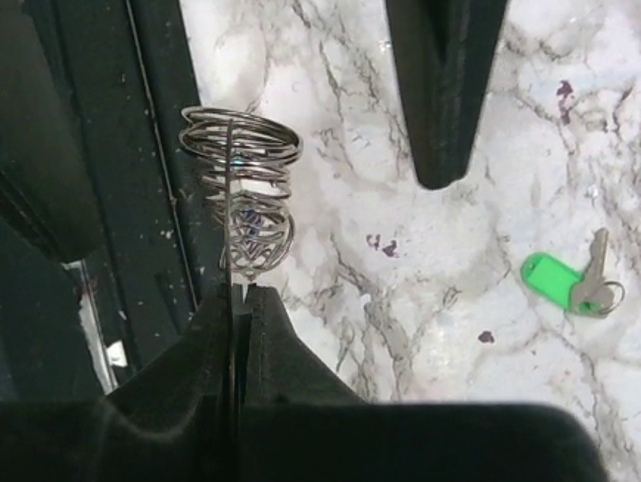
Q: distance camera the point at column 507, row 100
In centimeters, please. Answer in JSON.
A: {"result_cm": 34.2}
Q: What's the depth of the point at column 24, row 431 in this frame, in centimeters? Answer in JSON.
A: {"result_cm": 3.1}
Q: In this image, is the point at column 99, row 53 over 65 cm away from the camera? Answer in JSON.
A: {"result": false}
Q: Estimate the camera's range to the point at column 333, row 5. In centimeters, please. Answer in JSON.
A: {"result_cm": 33.2}
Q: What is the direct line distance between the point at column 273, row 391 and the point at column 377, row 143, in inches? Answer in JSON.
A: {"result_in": 10.9}
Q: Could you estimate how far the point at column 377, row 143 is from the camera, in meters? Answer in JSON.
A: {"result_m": 0.342}
